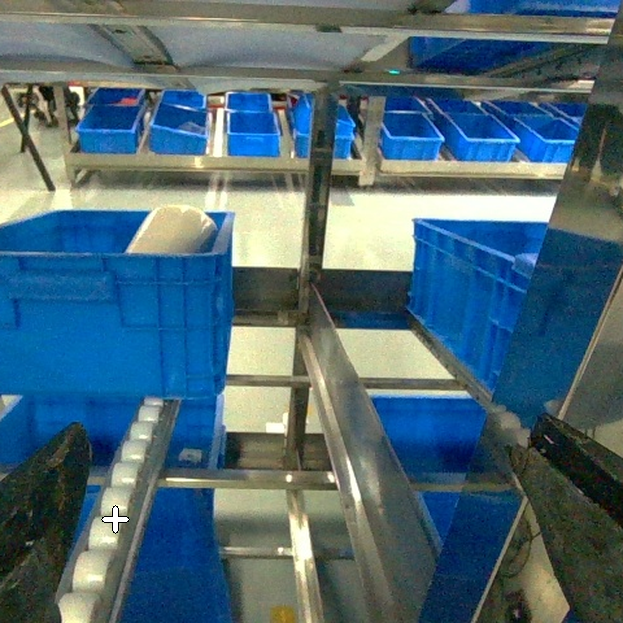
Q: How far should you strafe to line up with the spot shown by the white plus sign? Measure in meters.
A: left: 0.121 m
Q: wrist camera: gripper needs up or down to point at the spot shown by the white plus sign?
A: down
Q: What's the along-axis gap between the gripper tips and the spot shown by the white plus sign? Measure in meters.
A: about 0.197 m
